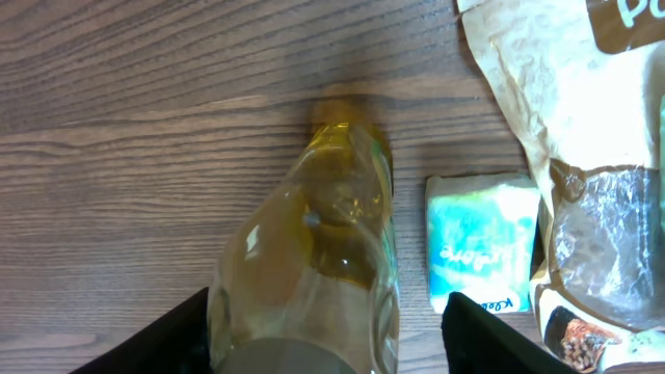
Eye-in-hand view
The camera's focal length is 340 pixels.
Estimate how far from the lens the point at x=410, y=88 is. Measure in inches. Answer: About 6.8in.
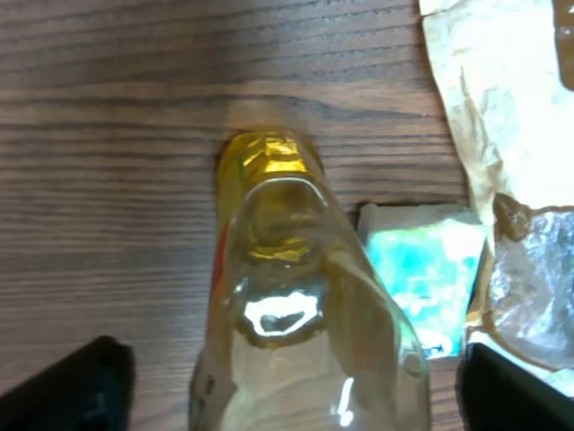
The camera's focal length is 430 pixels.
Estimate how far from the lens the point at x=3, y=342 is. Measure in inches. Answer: About 8.3in.
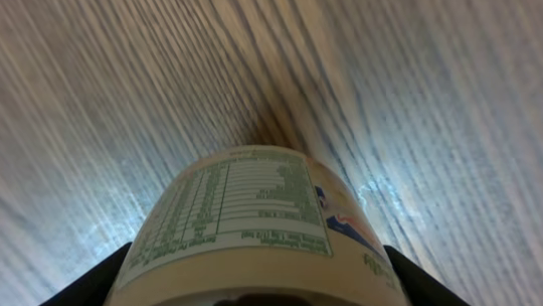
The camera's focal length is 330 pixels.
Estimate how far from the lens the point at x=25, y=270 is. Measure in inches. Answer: About 6.2in.
